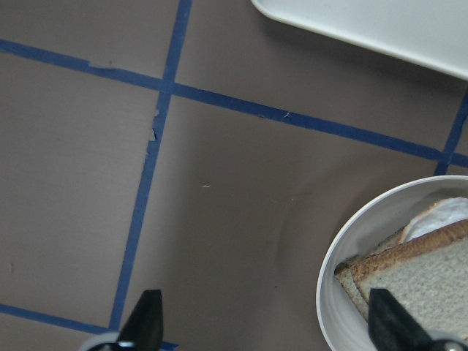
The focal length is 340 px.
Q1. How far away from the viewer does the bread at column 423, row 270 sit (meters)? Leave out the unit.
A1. 0.260

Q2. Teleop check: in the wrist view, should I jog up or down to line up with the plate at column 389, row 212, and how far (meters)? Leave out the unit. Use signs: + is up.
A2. 0.013

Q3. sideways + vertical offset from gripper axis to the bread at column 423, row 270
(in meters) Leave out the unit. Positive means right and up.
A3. 0.130, -0.025

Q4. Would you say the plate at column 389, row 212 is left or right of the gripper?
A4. right

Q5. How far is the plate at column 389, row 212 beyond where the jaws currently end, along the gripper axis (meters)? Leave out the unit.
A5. 0.129

